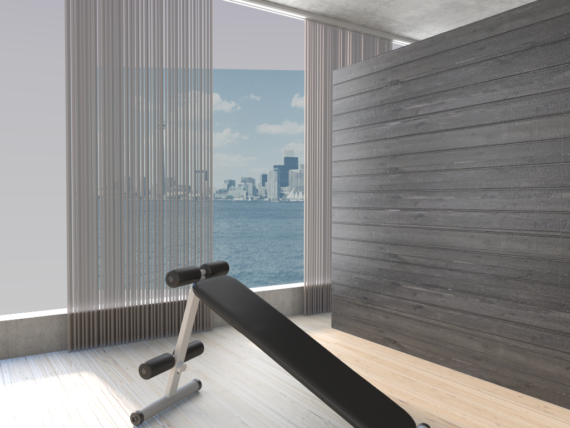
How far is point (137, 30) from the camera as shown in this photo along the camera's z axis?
3662mm

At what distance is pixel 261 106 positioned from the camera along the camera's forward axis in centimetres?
3307

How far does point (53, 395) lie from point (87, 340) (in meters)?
0.83

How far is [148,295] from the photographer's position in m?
3.76

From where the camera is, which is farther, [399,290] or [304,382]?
[399,290]

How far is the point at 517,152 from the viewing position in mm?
2751

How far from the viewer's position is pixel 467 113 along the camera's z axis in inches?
119

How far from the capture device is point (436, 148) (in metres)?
3.21

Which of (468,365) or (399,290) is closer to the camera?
(468,365)

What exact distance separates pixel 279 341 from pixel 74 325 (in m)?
1.95

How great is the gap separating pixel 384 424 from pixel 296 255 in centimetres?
3157

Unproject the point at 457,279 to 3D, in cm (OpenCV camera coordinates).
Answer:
(108, 41, 309)

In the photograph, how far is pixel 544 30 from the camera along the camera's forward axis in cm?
261

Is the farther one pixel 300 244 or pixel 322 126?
pixel 300 244

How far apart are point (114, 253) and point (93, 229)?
24 cm

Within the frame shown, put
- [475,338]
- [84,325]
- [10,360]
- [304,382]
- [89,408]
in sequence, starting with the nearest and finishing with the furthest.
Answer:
[304,382] → [89,408] → [475,338] → [10,360] → [84,325]

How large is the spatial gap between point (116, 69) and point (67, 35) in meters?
0.38

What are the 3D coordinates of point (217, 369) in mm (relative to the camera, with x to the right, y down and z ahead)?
(-427, 982, 3114)

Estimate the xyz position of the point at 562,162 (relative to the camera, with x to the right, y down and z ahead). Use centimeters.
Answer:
(143, -27, 255)

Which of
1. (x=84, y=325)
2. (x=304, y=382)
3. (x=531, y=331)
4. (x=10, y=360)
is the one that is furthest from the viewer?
(x=84, y=325)

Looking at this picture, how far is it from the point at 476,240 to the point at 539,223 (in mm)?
398

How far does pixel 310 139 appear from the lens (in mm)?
4571

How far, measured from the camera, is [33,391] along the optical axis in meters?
2.75
